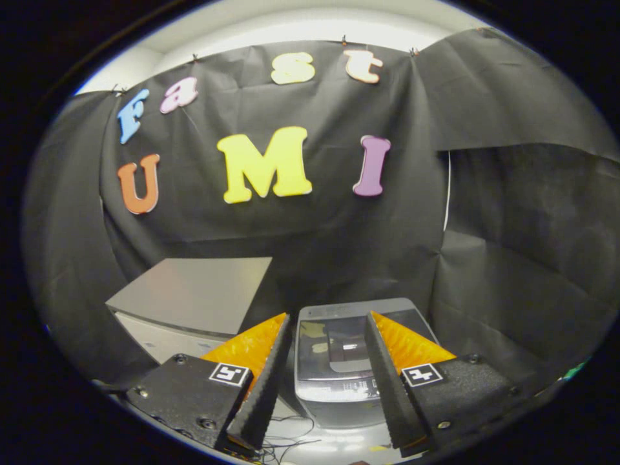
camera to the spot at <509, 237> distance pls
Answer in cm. 45.4
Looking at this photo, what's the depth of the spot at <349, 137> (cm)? 72.4
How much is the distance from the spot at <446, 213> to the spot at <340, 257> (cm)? 53.5
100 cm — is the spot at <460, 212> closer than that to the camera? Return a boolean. True
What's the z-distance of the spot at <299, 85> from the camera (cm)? 62.7
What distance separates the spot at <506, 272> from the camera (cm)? 45.0
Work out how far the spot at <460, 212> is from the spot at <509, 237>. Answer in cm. 27.9
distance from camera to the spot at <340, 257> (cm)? 88.7
